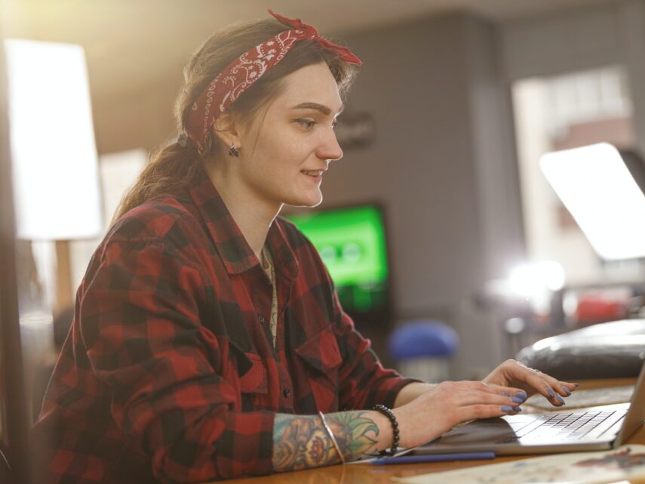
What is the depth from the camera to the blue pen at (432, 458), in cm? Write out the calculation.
Edges: (368, 461), (495, 455)
Actual size across the view ≈ 14.2 cm
Size in the image = √((495 - 368)² + (461 - 455)²) = 127 px
Focal length ≈ 880 px
Distance = focal length × actual size / size in the image = 880 × 14.2 / 127 = 98.4 cm
